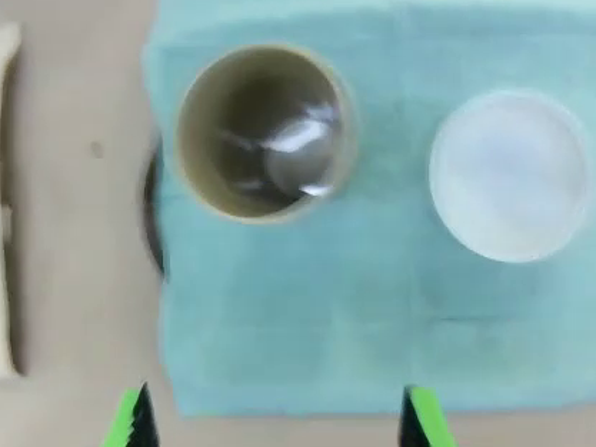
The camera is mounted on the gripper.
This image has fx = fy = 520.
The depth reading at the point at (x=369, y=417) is 16 inches.
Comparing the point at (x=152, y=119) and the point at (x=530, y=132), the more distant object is the point at (x=152, y=119).
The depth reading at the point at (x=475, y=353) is 15 inches.
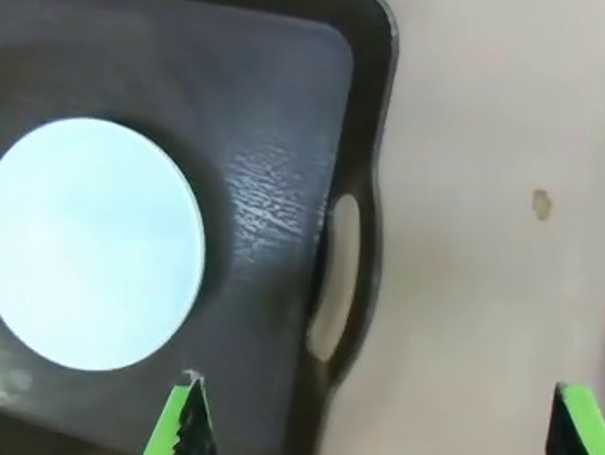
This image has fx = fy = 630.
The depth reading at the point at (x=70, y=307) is 11 inches.
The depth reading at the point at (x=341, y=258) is 13 inches.
